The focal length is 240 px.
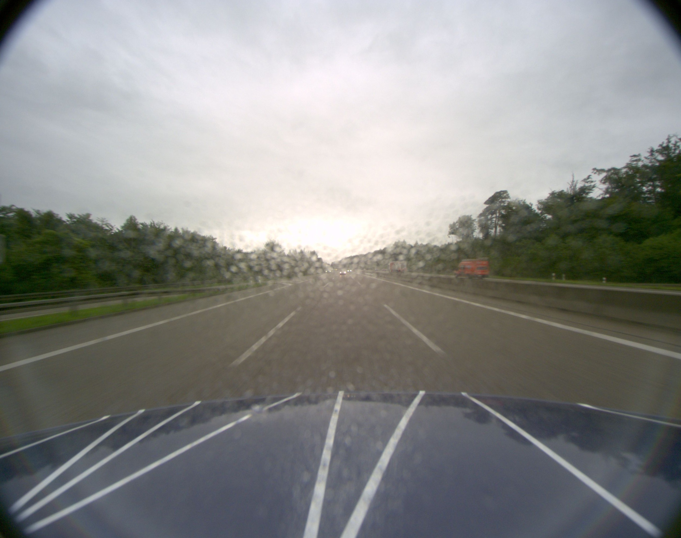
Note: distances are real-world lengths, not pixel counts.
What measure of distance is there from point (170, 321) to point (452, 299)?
12008 millimetres

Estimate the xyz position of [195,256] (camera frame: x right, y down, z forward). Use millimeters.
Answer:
(-28556, -2956, 46800)

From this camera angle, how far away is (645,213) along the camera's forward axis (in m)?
43.2

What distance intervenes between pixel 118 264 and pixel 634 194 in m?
112

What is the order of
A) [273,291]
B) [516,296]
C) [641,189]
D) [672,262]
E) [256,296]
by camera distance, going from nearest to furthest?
1. [516,296]
2. [256,296]
3. [273,291]
4. [672,262]
5. [641,189]

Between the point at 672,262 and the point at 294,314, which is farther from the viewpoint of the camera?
the point at 672,262

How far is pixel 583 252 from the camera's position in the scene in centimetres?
3906

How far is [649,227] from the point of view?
42196 mm

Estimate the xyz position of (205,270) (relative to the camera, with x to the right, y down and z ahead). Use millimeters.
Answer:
(-20816, -238, 36374)

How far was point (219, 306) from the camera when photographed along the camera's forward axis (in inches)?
454

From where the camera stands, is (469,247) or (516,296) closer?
(516,296)

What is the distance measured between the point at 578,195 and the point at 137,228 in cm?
10598

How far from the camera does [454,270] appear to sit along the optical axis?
217ft

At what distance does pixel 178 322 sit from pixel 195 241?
46.6 metres

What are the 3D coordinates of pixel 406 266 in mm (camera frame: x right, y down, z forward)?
(19616, -1491, 73054)

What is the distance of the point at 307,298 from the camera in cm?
1429

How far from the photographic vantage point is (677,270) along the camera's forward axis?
29352 mm

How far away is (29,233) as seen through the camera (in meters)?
28.7

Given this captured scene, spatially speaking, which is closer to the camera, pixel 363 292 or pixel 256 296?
pixel 256 296

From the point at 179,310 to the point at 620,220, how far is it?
69.0 metres

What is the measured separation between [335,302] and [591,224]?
62.2 m

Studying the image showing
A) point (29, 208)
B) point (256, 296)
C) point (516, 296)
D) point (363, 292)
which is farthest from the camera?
point (29, 208)

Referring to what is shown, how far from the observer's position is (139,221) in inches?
1797
